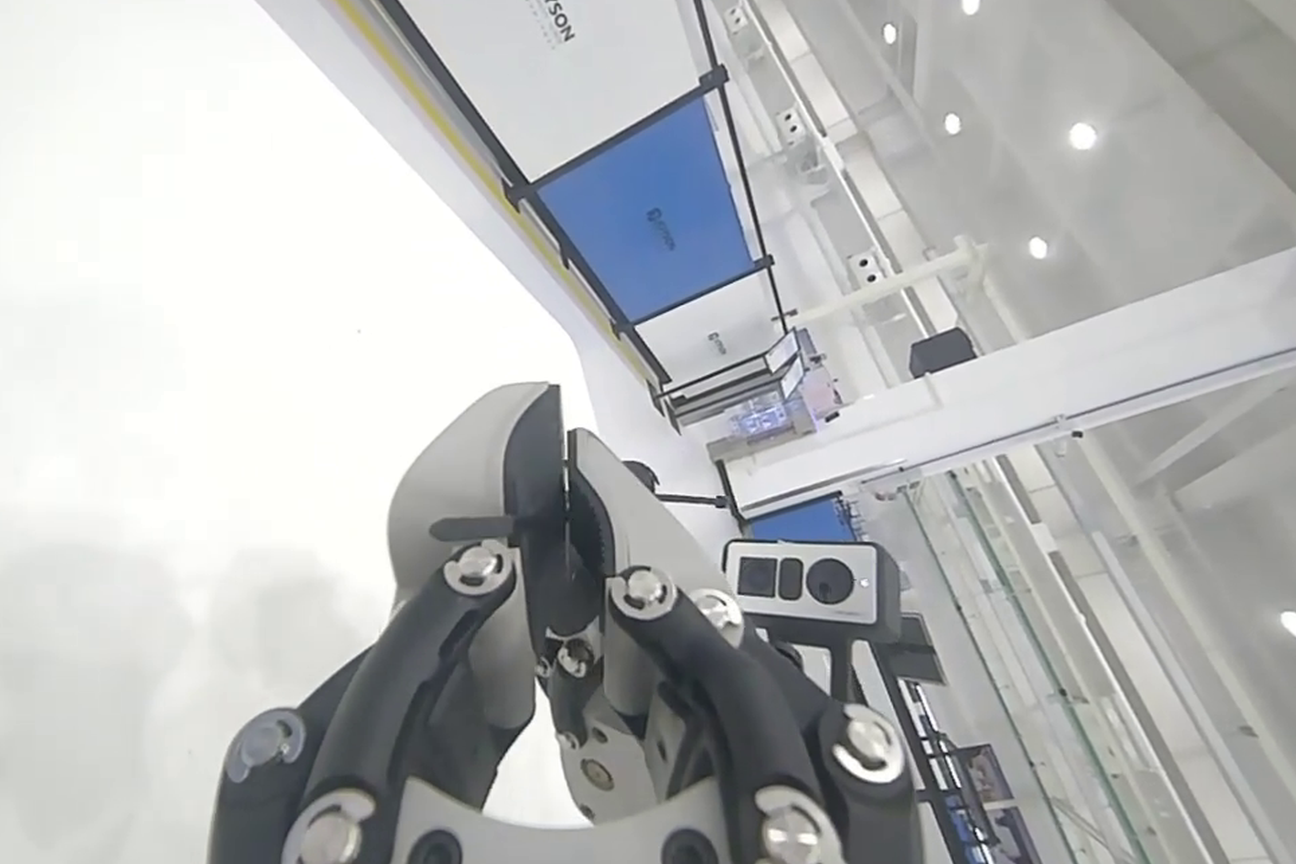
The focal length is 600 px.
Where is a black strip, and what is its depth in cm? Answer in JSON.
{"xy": [712, 78], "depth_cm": 228.8}
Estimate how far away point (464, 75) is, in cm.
226.1
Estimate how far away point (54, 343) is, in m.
0.20
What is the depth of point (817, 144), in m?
4.79
